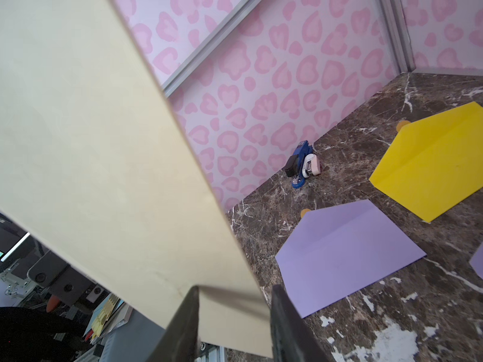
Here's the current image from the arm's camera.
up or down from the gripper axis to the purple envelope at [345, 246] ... down
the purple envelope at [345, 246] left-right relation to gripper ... right
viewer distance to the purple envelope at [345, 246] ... 37.5 centimetres
